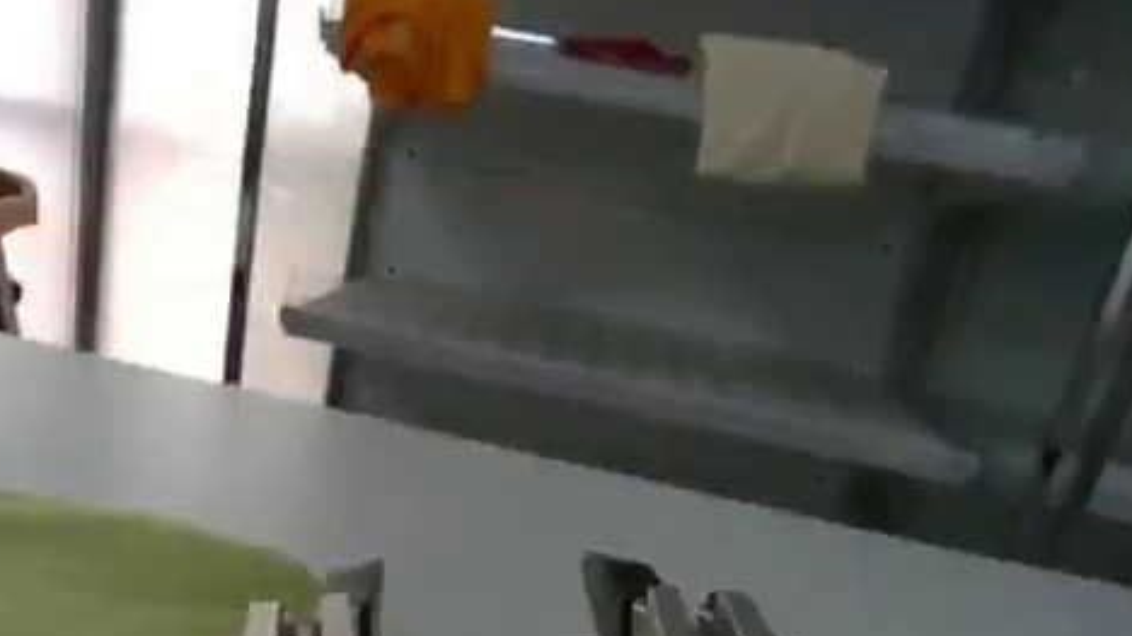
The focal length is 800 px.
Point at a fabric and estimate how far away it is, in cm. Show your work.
Position in the image: (792, 95)
Edges: (705, 105), (873, 124)
Size in pixels = √((873 - 705)² + (124 - 105)²) = 169 px
Real size ≈ 18.8 cm
Depth = focal length · real size / size in pixels = 800 · 18.8 / 169 = 89.0 cm
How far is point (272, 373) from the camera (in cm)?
159.8
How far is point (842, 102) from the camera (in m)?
0.898
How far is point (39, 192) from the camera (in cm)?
177.7
